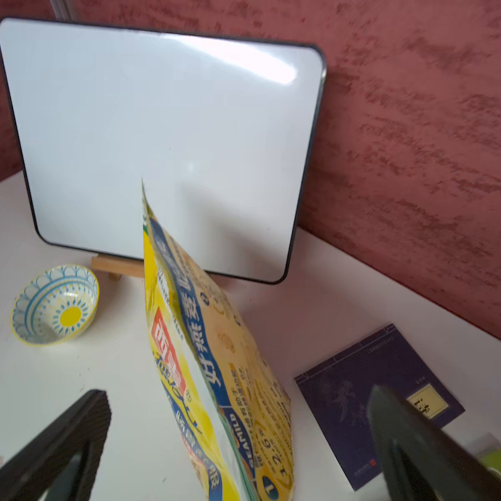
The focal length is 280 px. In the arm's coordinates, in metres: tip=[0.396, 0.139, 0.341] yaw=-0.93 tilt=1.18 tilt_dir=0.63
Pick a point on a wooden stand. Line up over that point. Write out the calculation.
Wooden stand: pixel (119, 266)
Going straight down, the gripper lands at: (233, 450)
Gap right in the picture ≈ -0.183 m
Gap up in the picture ≈ 0.245 m
Picture right, in the arm's axes = (cos(yaw), sin(yaw)) = (cos(-0.93), sin(-0.93)) = (0.598, -0.802)
Picture up, in the arm's axes = (-sin(yaw), cos(yaw)) = (0.802, 0.598)
Move = gap right · picture right + gap up · picture up = -0.183 · (0.598, -0.802) + 0.245 · (0.802, 0.598) = (0.087, 0.293) m
New position = tip + move = (0.396, 0.139) + (0.087, 0.293) = (0.483, 0.432) m
Length of the move = √(0.087² + 0.293²) = 0.306 m
Lined up already (within 0.02 m)? 0.306 ≥ 0.02, so no
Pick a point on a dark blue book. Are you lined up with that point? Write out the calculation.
Dark blue book: pixel (380, 360)
Going straight down, the gripper lands at: (233, 450)
Gap right in the picture ≈ 0.220 m
Gap up in the picture ≈ 0.129 m
Picture right, in the arm's axes = (cos(yaw), sin(yaw)) = (cos(-0.93), sin(-0.93)) = (0.598, -0.802)
Picture up, in the arm's axes = (-sin(yaw), cos(yaw)) = (0.802, 0.598)
Move = gap right · picture right + gap up · picture up = 0.220 · (0.598, -0.802) + 0.129 · (0.802, 0.598) = (0.235, -0.099) m
New position = tip + move = (0.396, 0.139) + (0.235, -0.099) = (0.631, 0.040) m
Length of the move = √(0.235² + (-0.099)²) = 0.255 m
Lined up (within 0.02 m)? 0.255 ≥ 0.02, so no
